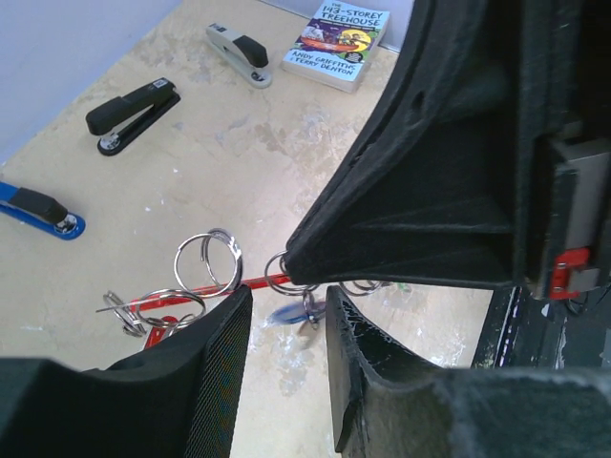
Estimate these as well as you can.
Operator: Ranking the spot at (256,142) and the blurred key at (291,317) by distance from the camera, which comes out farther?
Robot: the spot at (256,142)
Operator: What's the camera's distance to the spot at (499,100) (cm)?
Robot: 8.6 cm
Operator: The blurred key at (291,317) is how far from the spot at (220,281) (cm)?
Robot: 10.4 cm
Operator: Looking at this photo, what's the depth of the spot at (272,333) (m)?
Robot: 0.454 m
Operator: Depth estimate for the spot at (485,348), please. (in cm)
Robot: 45.9 cm
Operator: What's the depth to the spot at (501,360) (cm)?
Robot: 45.2 cm
